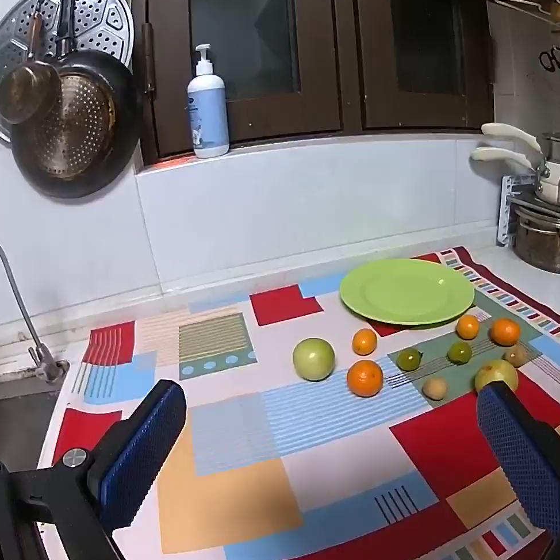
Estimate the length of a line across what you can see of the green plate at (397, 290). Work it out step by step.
Physical span ≈ 21.8 cm
Edges: (340, 292), (473, 292)
Apparent span = 473 - 340 = 133 px
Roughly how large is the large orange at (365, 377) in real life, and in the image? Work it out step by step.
Physical span ≈ 4.1 cm
Edges: (365, 360), (365, 397)
Apparent span = 397 - 360 = 37 px
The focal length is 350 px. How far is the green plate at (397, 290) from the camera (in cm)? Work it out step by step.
Distance from the camera = focal length × physical span / apparent span = 350 × 21.8 / 133 = 57.4 cm
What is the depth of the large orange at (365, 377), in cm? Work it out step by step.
Distance from the camera = focal length × physical span / apparent span = 350 × 4.1 / 37 = 38.8 cm
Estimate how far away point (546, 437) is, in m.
0.072
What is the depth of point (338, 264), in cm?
63.9
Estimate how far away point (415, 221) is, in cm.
68.2
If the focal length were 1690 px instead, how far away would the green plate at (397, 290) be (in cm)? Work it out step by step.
Distance from the camera = focal length × physical span / apparent span = 1690 × 21.8 / 133 = 277.0 cm
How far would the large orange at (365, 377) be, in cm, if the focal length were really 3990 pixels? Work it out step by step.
Distance from the camera = focal length × physical span / apparent span = 3990 × 4.1 / 37 = 442.1 cm
